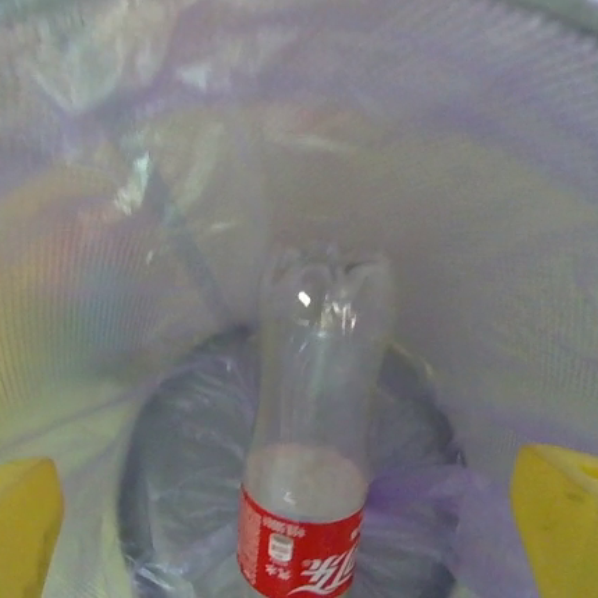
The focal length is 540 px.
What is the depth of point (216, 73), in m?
0.164
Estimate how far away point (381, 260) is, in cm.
23.8
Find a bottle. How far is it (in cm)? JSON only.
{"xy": [328, 313], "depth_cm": 23.5}
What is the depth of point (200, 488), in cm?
34.8
